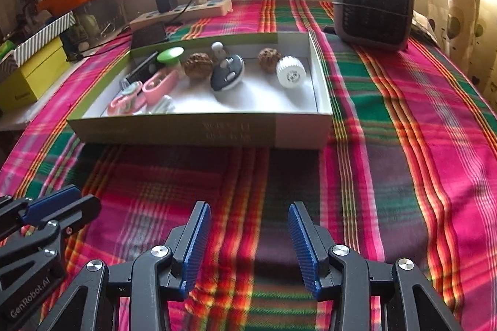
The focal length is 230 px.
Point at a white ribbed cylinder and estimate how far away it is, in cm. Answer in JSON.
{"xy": [290, 72], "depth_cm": 20.0}
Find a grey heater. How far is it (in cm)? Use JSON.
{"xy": [374, 4], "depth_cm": 21.7}
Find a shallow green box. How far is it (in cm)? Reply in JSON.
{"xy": [194, 132], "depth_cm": 16.4}
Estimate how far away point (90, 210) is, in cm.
12.9
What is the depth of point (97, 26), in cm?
45.7
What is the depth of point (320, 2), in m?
0.457
